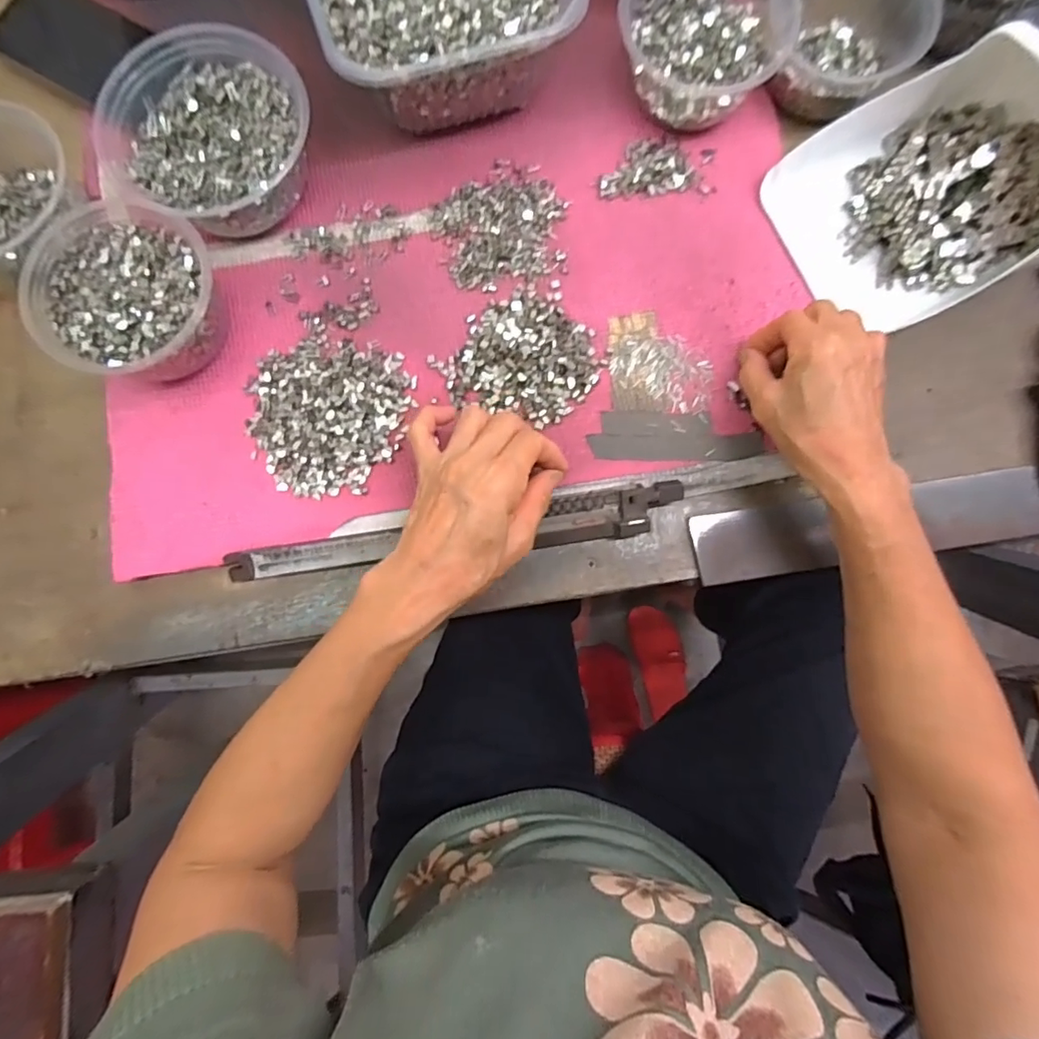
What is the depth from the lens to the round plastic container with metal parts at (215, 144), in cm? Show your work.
Edge pixels: (92, 130), (308, 130)
True size across the line of sight: about 15.2 cm
Size in pixels = 308 - 92 = 216 px
Focal length: about 540 px
Depth = focal length * true size / size in pixels = 540 * 15.2 / 216 = 38.0 cm
